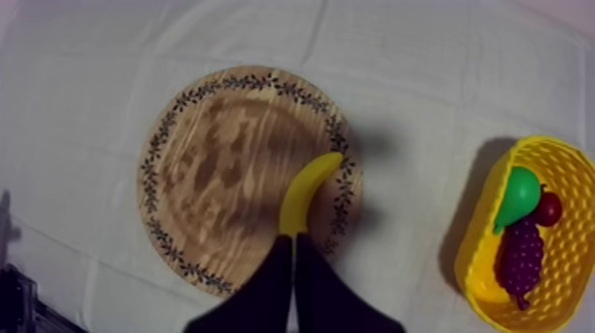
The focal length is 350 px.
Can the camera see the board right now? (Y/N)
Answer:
Y
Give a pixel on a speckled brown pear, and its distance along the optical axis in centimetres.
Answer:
I can't spot any speckled brown pear.
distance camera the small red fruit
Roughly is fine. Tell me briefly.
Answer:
Its depth is about 36 cm.
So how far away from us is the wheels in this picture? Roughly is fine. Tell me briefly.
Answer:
No wheels in view, so I can't say.
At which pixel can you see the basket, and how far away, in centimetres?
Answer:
(474, 240), 33 cm
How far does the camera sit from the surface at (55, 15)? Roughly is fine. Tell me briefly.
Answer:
Maybe 51 cm.
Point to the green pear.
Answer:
(518, 197)
